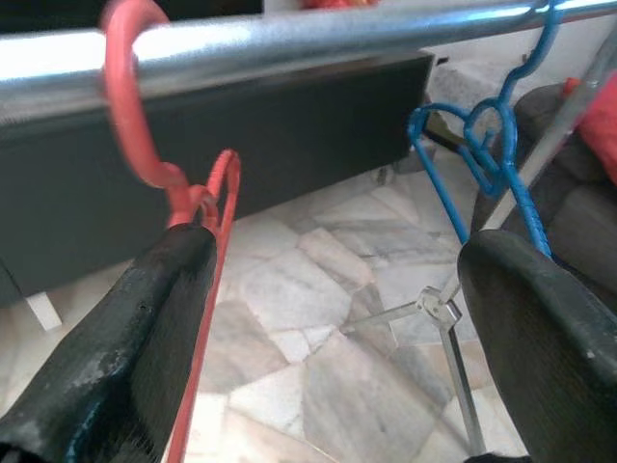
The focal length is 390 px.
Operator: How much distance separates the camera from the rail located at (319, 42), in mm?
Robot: 152 millimeters
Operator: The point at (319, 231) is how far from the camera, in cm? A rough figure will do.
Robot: 127 centimeters
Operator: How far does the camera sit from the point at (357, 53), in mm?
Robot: 166 millimeters
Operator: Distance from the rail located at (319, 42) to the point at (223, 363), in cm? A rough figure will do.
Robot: 86 centimeters
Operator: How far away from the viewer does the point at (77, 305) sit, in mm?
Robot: 975 millimeters
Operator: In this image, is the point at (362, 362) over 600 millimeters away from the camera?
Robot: Yes
